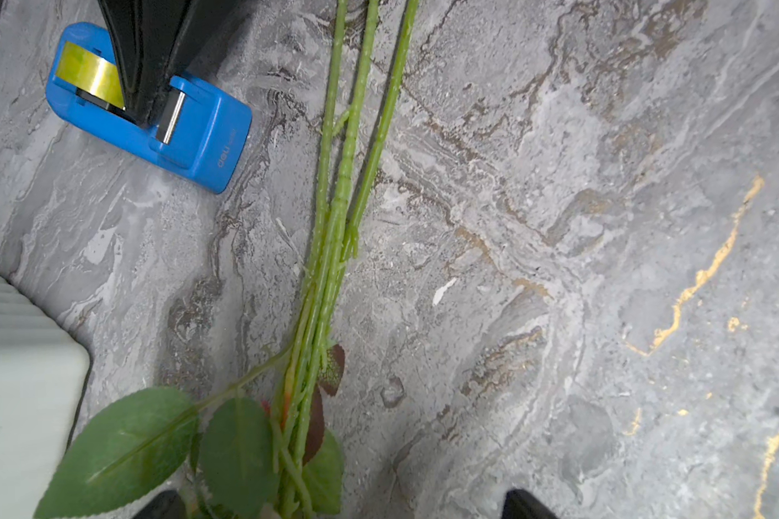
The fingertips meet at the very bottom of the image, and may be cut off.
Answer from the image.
[request] Wrist camera view: which way, up or down, to aim the gripper at the yellowish tape roll? Format: JSON
[reply] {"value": "up"}
[request] Along the approach direction, how far must the gripper still advance to reach the yellowish tape roll in cm? Format: JSON
[reply] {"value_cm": 14.4}
[request] Relative to the hand, does the yellowish tape roll fall on the left or right? Format: JSON
[reply] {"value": "left"}
